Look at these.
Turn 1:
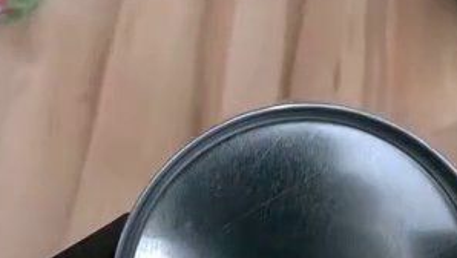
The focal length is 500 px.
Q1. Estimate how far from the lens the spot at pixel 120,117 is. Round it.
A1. about 0.39 m

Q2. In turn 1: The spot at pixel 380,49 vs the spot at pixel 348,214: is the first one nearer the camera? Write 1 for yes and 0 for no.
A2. 0

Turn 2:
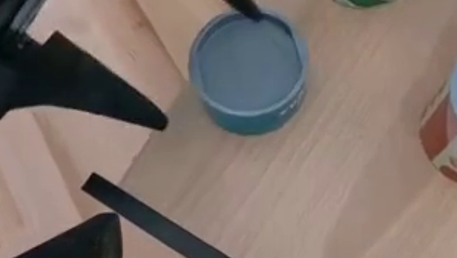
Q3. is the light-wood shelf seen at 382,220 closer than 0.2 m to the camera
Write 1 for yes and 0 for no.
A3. 0

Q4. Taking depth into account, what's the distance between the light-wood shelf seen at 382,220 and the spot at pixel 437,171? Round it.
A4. about 0.04 m

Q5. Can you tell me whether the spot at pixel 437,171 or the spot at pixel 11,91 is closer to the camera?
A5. the spot at pixel 11,91

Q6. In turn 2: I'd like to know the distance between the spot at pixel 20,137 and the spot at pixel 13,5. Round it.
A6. about 0.28 m

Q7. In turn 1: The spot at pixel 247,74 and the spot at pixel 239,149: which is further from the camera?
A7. the spot at pixel 247,74

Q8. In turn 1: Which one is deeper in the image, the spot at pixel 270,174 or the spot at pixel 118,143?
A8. the spot at pixel 118,143

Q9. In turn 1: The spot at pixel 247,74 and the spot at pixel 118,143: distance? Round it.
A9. about 0.12 m

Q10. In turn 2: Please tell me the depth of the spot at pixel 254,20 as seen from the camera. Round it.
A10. about 0.28 m

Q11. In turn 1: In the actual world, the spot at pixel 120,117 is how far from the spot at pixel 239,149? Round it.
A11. about 0.31 m

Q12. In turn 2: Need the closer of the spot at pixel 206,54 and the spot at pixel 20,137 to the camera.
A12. the spot at pixel 206,54

